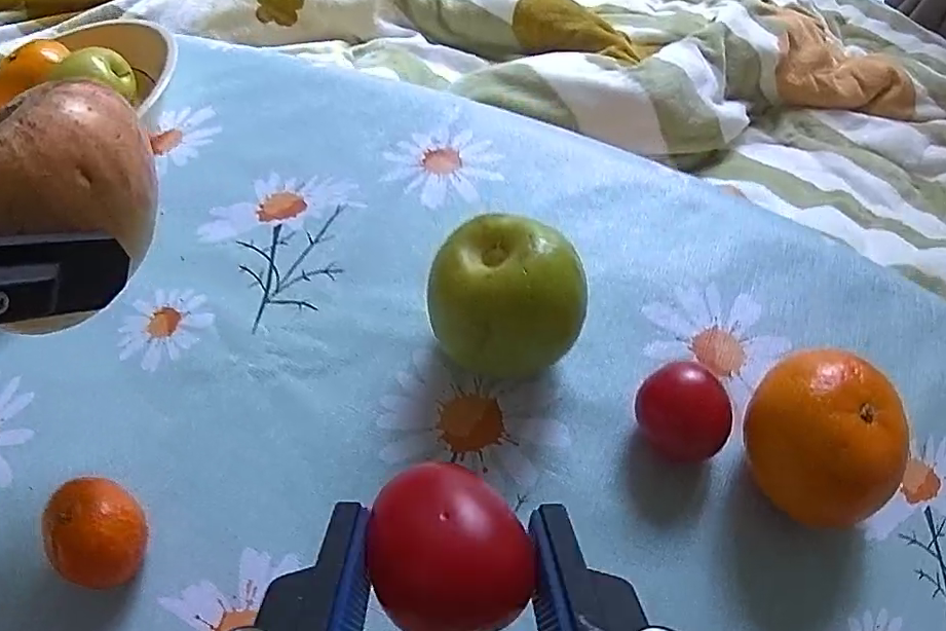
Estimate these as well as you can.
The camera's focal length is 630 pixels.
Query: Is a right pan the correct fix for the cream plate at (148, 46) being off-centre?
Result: no
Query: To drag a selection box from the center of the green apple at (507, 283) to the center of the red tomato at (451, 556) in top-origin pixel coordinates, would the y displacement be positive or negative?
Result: positive
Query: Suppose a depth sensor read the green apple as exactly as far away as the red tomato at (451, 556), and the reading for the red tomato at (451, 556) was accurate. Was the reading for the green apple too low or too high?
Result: too low
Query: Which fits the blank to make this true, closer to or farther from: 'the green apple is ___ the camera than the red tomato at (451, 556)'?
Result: farther from
